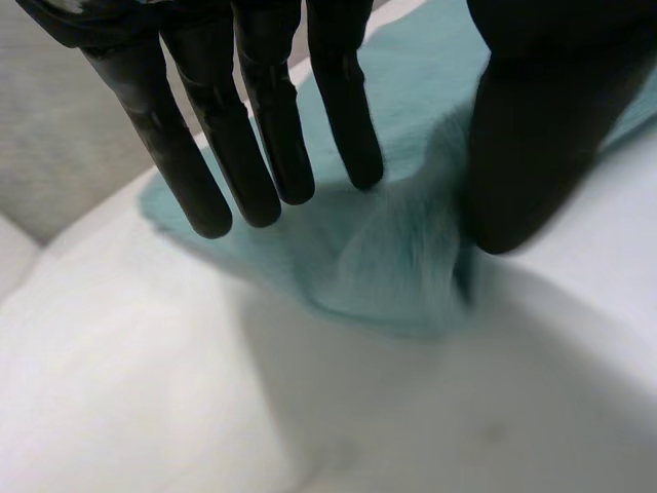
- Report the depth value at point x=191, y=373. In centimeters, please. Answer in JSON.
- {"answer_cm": 17.2}
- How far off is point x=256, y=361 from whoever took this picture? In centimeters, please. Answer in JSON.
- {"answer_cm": 15.7}
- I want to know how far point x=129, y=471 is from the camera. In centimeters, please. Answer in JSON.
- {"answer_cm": 14.9}
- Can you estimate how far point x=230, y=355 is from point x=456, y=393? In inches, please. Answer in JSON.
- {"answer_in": 3.8}
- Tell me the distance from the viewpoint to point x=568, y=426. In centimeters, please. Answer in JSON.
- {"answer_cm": 9.1}
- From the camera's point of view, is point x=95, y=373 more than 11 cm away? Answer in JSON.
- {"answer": true}
